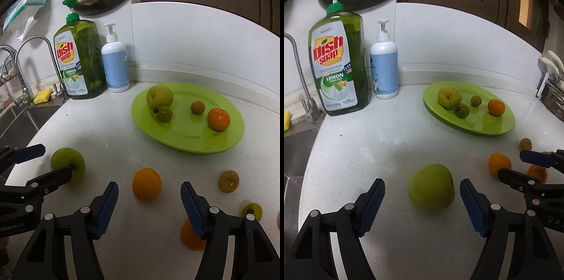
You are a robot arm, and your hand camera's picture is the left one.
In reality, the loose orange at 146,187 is 1.3 inches wide.
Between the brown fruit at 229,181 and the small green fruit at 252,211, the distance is 2.0 inches.
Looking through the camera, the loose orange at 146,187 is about 5.2 inches away.
